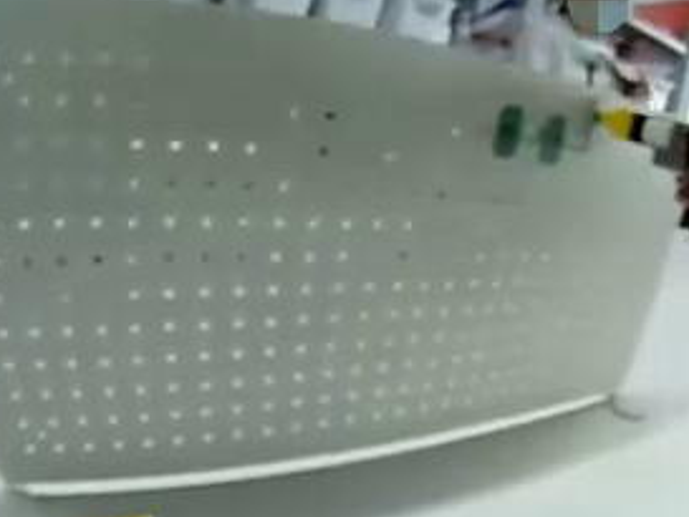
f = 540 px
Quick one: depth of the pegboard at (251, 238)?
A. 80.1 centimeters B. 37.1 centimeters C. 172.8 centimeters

B. 37.1 centimeters

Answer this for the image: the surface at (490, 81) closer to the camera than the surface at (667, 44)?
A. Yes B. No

A. Yes

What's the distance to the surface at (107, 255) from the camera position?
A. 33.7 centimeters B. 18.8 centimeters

A. 33.7 centimeters

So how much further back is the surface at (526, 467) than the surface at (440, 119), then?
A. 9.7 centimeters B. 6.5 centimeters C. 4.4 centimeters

A. 9.7 centimeters

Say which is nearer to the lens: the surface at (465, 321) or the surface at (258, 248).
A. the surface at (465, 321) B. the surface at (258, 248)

B. the surface at (258, 248)

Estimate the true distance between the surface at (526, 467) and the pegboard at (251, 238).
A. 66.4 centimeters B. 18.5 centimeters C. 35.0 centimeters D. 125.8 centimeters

C. 35.0 centimeters

